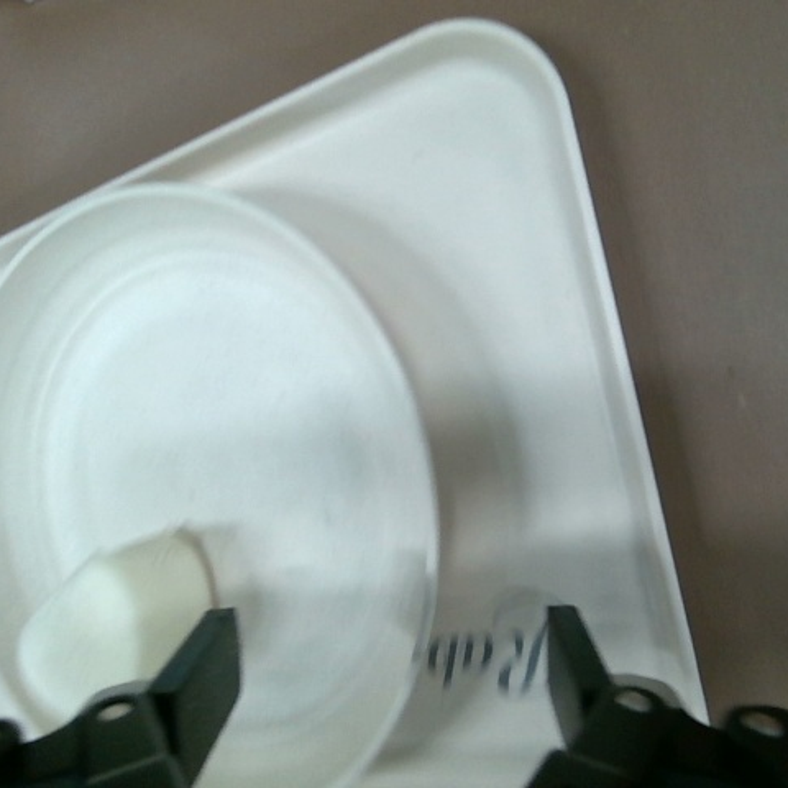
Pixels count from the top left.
Would a person carrying the tray at (424, 163) over to the plate at (114, 430) have to move it toward the right or the left side of the photo?
=> left
Relative to the photo, should the plate at (114, 430) be pushed down or up so it arrives at the tray at (424, 163)?
=> up
Moving the gripper 0.1m ahead, are its fingertips left short of the plate at (114, 430)? True or false?
=> false
